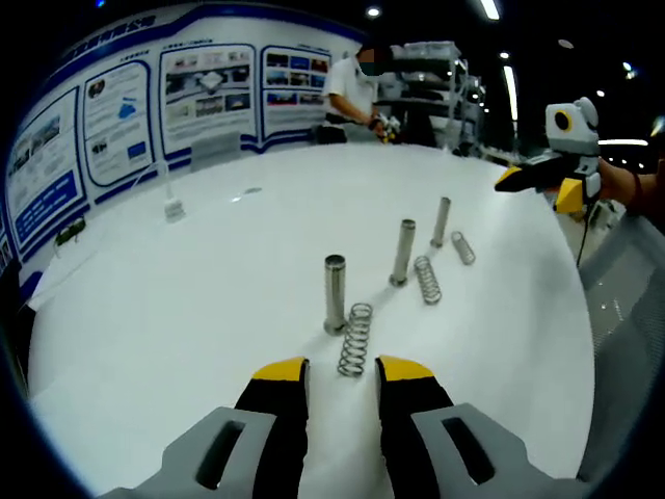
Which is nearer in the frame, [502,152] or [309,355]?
[309,355]

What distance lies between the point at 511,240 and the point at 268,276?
0.337 metres

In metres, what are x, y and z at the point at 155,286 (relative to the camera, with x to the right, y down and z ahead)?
(-0.199, 0.034, 0.177)

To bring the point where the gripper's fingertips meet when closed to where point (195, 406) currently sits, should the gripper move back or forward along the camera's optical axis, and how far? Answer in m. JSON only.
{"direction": "back", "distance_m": 0.025}

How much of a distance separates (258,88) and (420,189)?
7.087 ft

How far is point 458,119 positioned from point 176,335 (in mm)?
3516

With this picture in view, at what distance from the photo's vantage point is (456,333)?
0.141 m

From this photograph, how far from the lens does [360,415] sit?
98mm

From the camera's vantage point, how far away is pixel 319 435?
87 mm

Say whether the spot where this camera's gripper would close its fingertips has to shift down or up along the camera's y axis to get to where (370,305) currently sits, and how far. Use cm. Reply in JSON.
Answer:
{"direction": "up", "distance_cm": 2.1}

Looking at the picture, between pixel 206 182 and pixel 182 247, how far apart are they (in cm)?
41.1

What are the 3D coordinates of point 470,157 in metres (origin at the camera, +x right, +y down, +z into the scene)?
(0.912, -0.669, 1.211)

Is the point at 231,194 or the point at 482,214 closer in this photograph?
the point at 482,214

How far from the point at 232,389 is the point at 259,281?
105 millimetres

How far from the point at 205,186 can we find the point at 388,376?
0.612 m

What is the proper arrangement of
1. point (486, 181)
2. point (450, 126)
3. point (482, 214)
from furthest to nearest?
point (450, 126) → point (486, 181) → point (482, 214)

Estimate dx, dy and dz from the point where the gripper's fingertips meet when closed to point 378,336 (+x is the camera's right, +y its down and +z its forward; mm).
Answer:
(25, -2, 29)

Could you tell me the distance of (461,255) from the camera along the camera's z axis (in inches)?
8.56

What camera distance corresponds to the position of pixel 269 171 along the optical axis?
0.590 metres

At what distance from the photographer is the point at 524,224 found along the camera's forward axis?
12.47 inches

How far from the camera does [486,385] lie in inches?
3.97

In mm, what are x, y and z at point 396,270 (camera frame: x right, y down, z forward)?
(50, 14, 182)

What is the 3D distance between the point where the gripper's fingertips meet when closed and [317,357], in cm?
2.4

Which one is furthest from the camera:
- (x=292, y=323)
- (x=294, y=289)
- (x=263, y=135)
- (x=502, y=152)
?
(x=502, y=152)

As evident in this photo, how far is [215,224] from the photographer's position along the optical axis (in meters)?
0.298

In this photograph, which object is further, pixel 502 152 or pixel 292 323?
pixel 502 152

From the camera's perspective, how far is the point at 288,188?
0.424m
